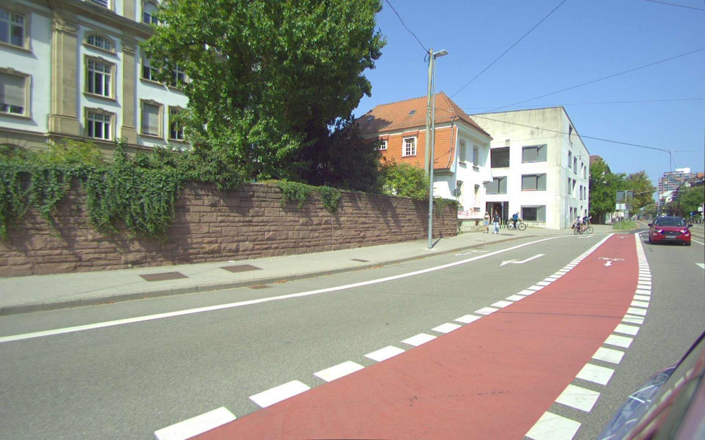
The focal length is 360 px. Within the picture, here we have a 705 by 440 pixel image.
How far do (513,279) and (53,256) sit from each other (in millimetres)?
10993

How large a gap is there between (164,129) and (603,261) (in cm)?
3144

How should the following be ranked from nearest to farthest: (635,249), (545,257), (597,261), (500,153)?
1. (597,261)
2. (545,257)
3. (635,249)
4. (500,153)

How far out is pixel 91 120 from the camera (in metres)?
26.7

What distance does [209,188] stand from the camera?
35.2ft

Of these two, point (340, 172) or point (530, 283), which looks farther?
point (340, 172)

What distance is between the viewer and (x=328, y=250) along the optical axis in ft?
46.6

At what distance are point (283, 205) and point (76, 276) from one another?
612 centimetres

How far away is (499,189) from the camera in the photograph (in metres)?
45.8

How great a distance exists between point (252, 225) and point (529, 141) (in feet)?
135

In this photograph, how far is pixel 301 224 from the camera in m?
13.3

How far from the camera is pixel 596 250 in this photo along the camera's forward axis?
53.6 ft

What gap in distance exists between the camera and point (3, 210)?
7.81 meters

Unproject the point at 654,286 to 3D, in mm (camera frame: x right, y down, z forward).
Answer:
(6674, 1489, 7927)

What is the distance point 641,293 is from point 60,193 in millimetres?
12611

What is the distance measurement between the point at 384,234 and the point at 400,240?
1.60 m

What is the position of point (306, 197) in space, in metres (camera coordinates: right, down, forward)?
(-1.54, -0.66, 13.45)

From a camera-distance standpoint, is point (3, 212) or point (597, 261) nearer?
point (3, 212)

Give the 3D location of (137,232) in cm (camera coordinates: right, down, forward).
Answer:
(-548, 42, 947)

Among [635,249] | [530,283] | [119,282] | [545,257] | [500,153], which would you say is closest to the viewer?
[119,282]

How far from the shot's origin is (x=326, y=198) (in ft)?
46.7

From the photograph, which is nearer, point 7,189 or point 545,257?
point 7,189

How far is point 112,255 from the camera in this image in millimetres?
9172
